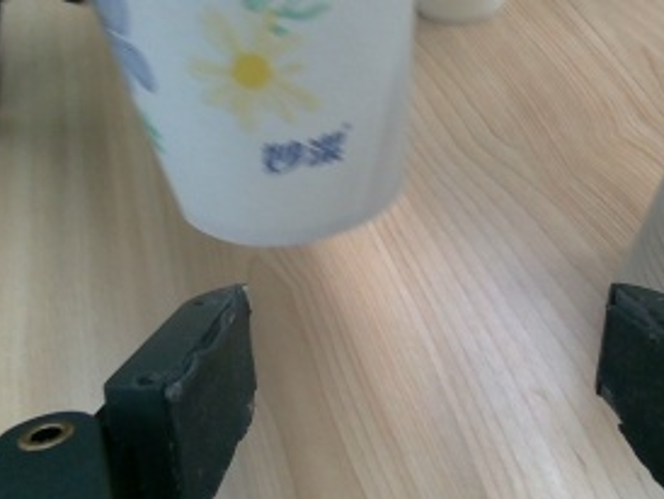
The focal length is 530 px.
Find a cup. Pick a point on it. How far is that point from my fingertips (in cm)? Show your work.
Where the fingertips would meet: at (426, 321), depth ≈ 11.2 cm
Cup: at (270, 78), depth ≈ 8.5 cm
Ahead = object depth - fingertip depth = 8.5 - 11.2 = -2.7 cm
Right of the fingertips ≈ -2.7 cm
Down from the fingertips ≈ -4.1 cm
Distance = √(ahead² + right² + down²) = √((-2.7)² + (-2.7)² + (-4.1)²) = 5.6 cm
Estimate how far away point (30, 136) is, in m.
0.295
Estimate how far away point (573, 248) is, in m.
0.215
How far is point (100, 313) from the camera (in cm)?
22.6
